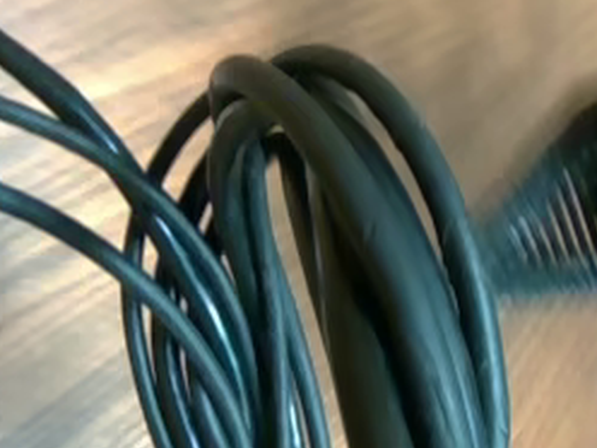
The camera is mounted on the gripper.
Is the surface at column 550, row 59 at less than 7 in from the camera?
no
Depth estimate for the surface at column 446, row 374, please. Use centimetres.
around 6.7 cm
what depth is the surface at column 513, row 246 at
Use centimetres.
around 21.5 cm
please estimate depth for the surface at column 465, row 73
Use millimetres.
around 339 mm
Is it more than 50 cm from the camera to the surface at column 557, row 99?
no
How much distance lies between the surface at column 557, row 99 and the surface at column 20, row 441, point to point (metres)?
around 0.285 m
